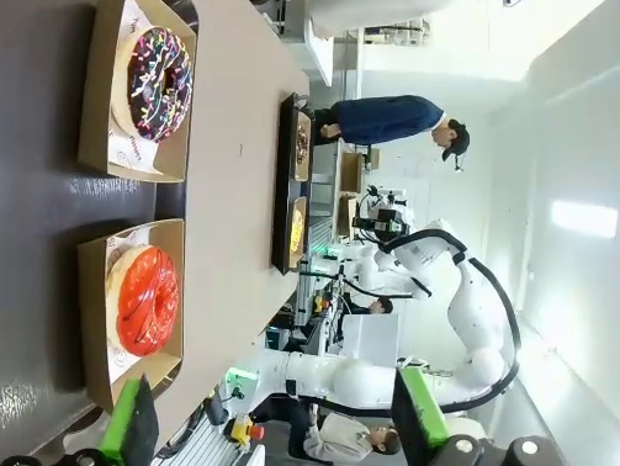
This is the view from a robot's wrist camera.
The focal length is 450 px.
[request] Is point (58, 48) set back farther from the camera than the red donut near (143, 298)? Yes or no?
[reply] no
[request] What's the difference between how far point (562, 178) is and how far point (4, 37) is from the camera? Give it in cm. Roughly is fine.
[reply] 308
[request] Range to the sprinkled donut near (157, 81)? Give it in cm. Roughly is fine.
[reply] 32
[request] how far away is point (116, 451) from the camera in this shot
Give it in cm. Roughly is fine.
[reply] 9
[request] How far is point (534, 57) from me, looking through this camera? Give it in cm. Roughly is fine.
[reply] 391
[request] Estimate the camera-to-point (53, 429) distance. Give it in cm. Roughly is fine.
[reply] 27
